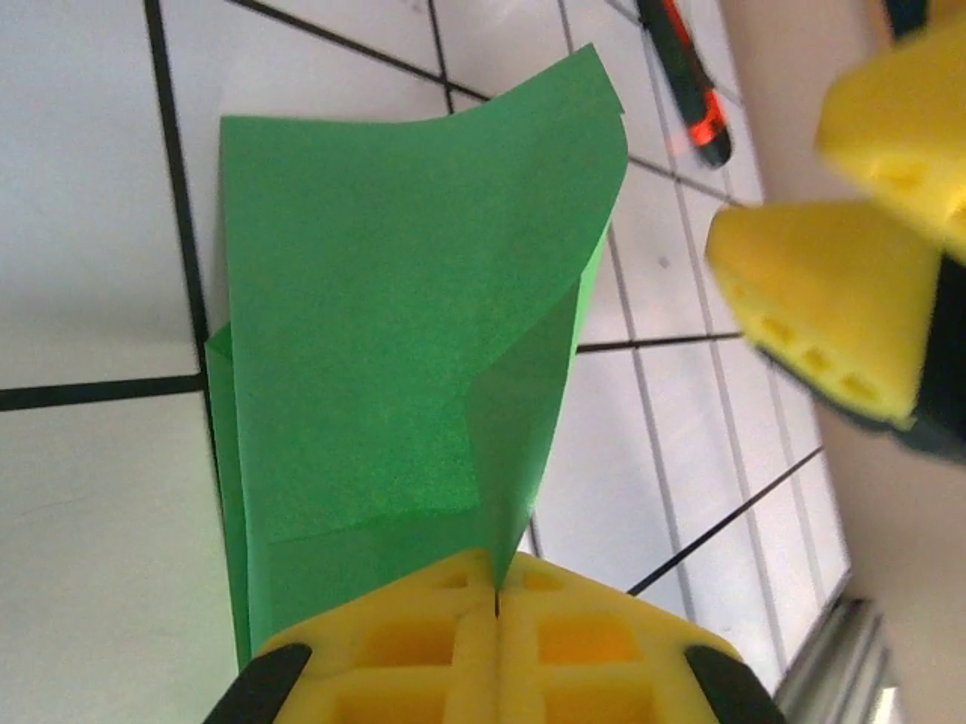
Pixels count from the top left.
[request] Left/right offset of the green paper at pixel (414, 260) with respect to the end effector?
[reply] left 0.016 meters
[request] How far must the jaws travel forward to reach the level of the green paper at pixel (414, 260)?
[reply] 0.057 meters
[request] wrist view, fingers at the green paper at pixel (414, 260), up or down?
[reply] up
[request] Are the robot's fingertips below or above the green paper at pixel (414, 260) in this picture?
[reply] below
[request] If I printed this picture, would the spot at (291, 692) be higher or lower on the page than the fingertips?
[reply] lower
